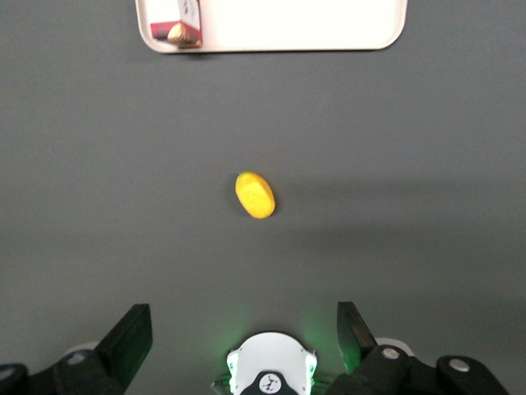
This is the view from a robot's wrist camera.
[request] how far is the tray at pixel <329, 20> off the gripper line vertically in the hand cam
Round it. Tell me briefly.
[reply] That's 26 cm up, gripper frame.
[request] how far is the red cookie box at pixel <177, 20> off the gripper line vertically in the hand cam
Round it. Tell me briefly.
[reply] That's 24 cm up, gripper frame.
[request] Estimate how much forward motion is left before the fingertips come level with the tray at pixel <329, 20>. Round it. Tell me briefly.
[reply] The tray at pixel <329, 20> is 34 cm ahead.
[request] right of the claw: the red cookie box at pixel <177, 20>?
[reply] no
